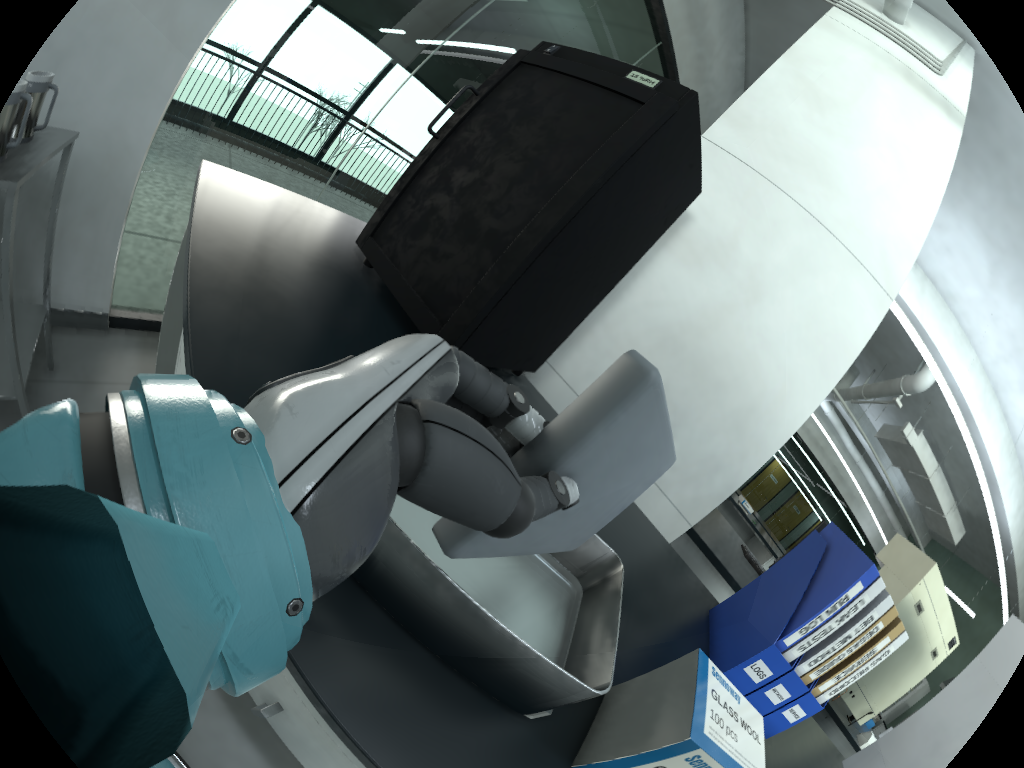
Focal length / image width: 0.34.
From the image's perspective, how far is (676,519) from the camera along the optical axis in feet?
2.644

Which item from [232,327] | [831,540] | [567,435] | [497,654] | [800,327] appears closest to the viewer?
[567,435]

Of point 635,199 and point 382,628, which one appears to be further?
point 635,199

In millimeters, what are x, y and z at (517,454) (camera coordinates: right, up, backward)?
(3, -33, -164)

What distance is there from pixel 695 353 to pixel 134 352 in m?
1.938

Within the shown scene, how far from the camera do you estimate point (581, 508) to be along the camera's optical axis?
0.222 m

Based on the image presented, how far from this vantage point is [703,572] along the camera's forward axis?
98.6 cm

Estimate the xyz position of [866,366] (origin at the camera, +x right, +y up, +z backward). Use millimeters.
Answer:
(6007, 297, -3724)

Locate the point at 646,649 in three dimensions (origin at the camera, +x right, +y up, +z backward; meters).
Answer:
(0.192, -0.378, -0.371)

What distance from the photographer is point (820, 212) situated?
611 millimetres

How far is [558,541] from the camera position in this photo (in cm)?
25.6

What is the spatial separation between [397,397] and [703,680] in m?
0.349

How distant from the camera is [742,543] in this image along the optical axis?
143.6 centimetres

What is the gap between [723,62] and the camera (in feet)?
5.270

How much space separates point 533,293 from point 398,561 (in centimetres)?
48.6

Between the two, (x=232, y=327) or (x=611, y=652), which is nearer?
(x=611, y=652)

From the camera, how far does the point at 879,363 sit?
3.279 m

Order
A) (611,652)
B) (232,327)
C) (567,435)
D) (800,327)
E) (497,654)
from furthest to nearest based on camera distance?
1. (800,327)
2. (232,327)
3. (611,652)
4. (497,654)
5. (567,435)

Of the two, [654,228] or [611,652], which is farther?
[654,228]

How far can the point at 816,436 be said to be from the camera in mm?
5846

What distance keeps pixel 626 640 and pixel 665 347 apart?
0.690 meters

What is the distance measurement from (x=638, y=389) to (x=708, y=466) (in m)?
0.796

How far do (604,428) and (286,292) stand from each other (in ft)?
1.624
